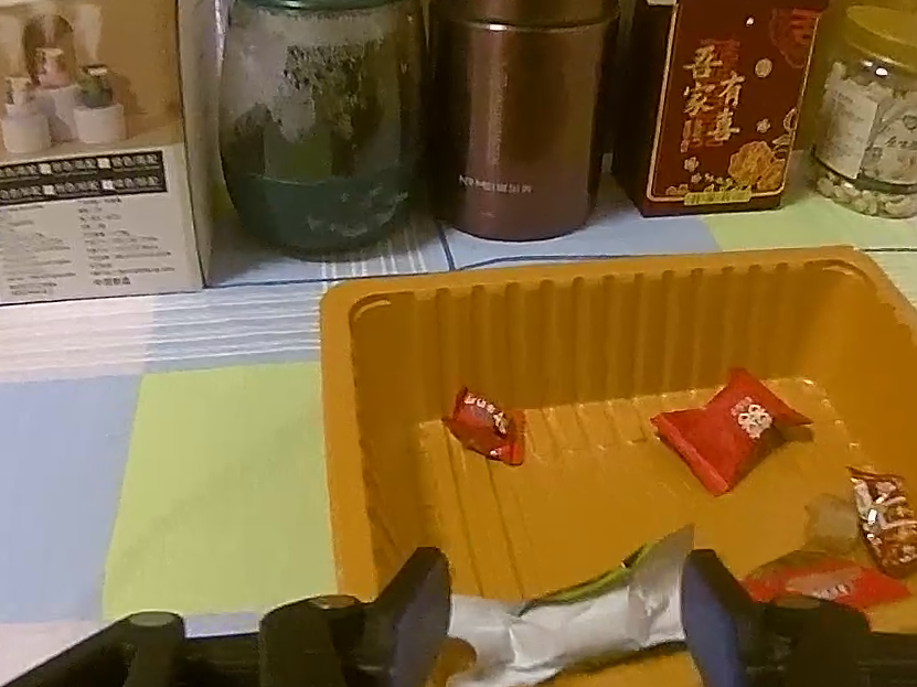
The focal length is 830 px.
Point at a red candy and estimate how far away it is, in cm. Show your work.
Position in the image: (722, 437)
Opposite edges: (684, 459), (767, 389)
Span in the image = √((767 − 684)² + (459 − 389)²) = 109 px
Physical span ≈ 5.0 cm
Depth = focal length × physical span ÷ span in the image = 830 × 5.0 ÷ 109 = 38.1 cm
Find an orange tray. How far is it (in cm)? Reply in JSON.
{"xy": [593, 347], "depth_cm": 38.3}
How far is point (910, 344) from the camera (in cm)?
36.1
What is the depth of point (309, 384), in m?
0.39
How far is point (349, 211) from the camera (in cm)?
44.5
